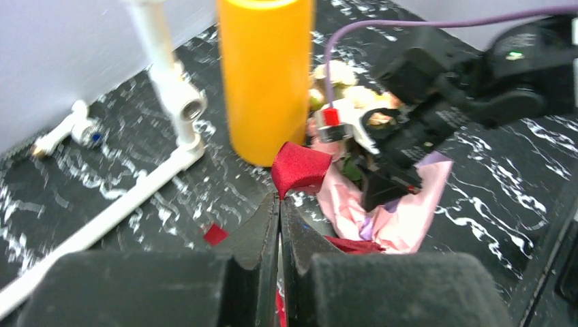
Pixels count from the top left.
Comparing the surface at 295,38 with the surface at 112,50, the nearer to the camera is the surface at 295,38.
Of the surface at 157,170 and the surface at 399,48, the camera is closer to the surface at 399,48.
The direct distance between the surface at 490,210 and the surface at 399,48 works out to 0.334 m.
The camera depth at the surface at 490,210 is 0.464 m.
The surface at 516,216 appears at a camera distance of 0.462 m.
The camera is separated from the surface at 56,237 by 0.410 m.
